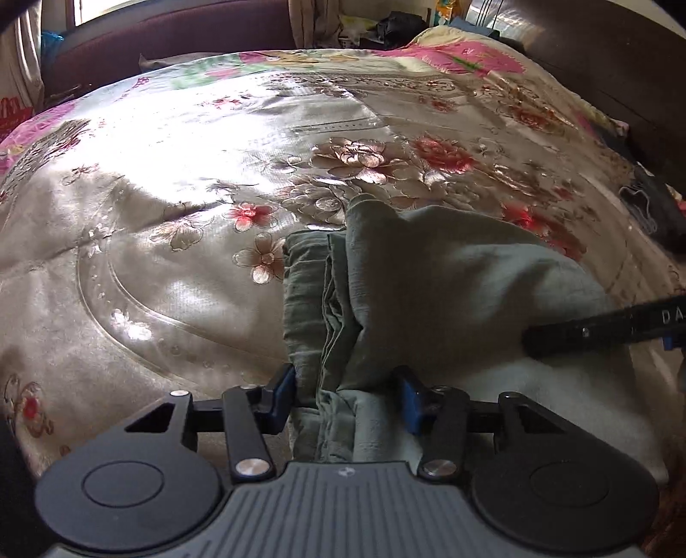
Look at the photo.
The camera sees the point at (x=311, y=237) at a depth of 0.179 m.
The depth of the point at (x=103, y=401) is 0.130 m.
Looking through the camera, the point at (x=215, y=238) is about 0.210 m away.
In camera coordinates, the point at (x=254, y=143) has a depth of 0.330 m.
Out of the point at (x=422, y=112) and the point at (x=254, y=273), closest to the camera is the point at (x=254, y=273).
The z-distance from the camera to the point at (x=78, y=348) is 0.144 m.
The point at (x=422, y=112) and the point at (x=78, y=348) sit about 0.575 m from each other.
